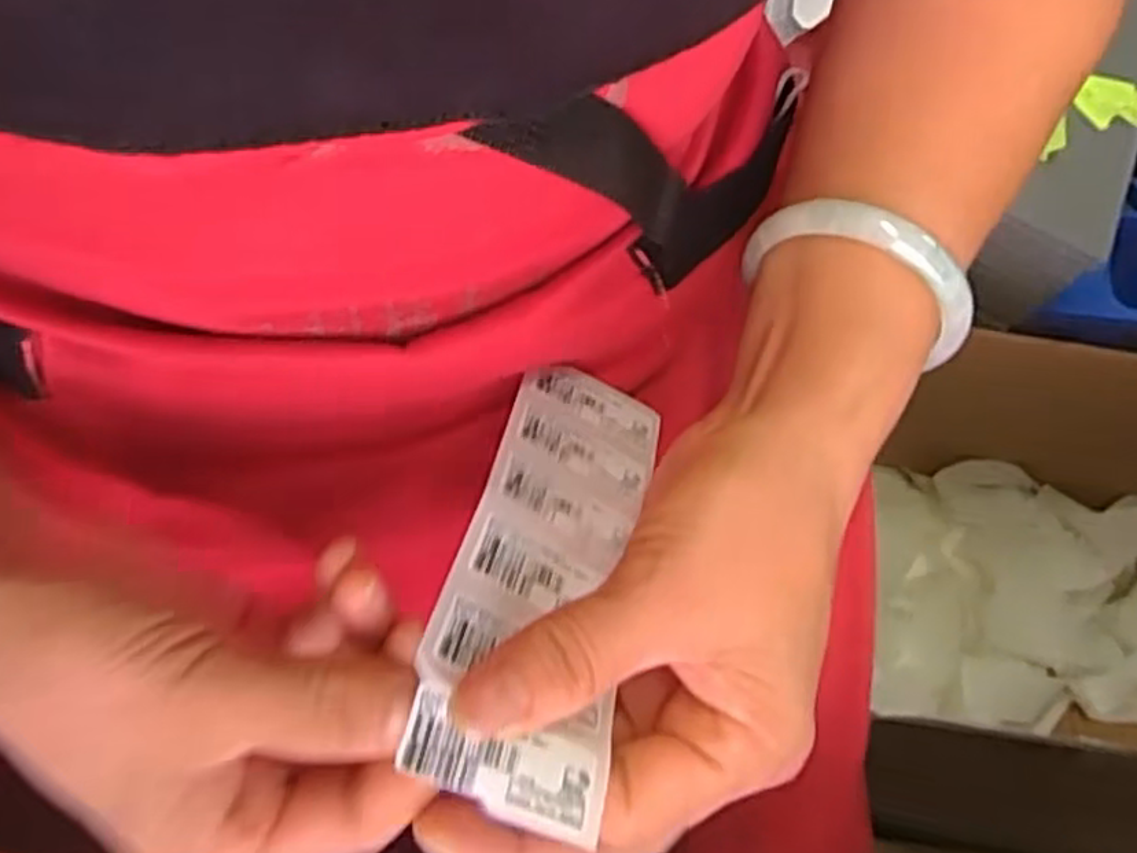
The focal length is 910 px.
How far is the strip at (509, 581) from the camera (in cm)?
25.6
